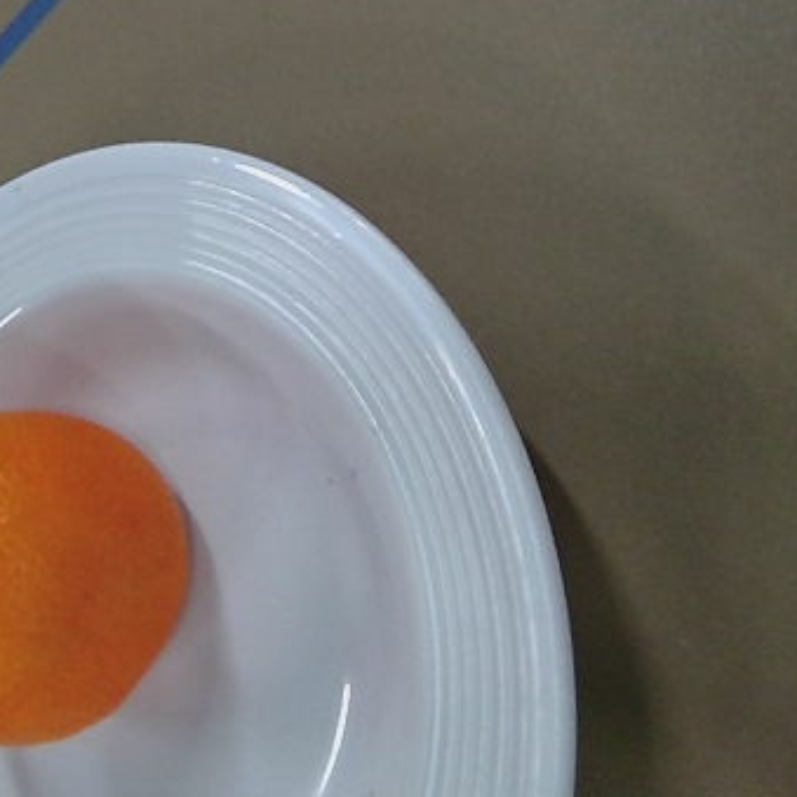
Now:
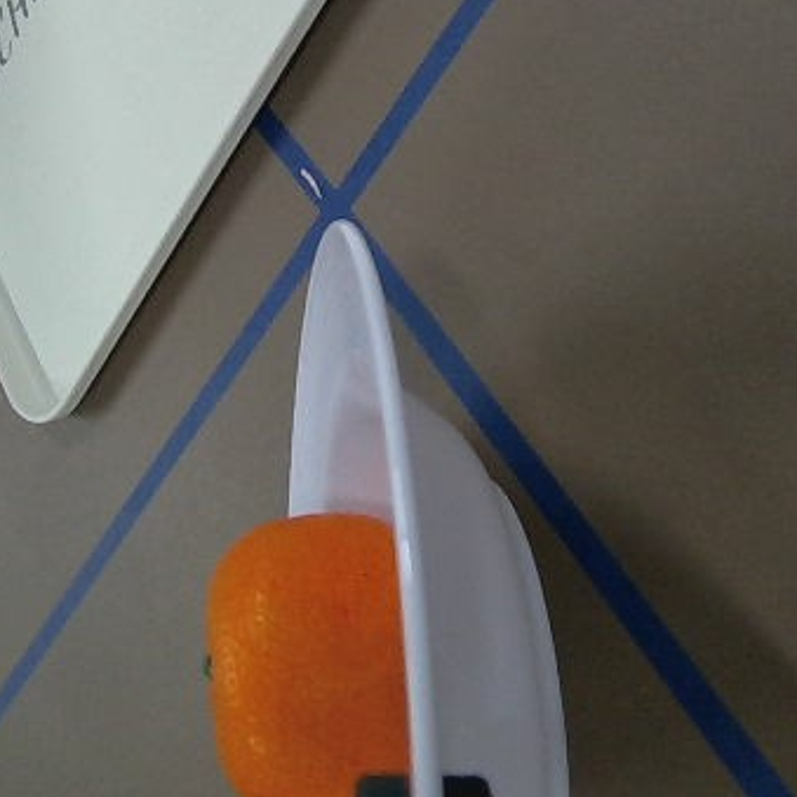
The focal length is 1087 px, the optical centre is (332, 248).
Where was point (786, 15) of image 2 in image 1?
out of view
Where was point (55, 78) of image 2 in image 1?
out of view
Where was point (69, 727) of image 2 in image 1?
out of view
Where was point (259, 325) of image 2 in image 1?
out of view
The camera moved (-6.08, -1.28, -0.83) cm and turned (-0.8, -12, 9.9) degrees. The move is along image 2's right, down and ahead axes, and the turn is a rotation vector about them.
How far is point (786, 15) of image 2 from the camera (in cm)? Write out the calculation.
Match in image 1: out of view, so can't triangulate
Depth by eye: about 26.9 cm
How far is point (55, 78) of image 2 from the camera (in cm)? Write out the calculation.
Match in image 1: out of view, so can't triangulate
Depth by eye: about 51.4 cm
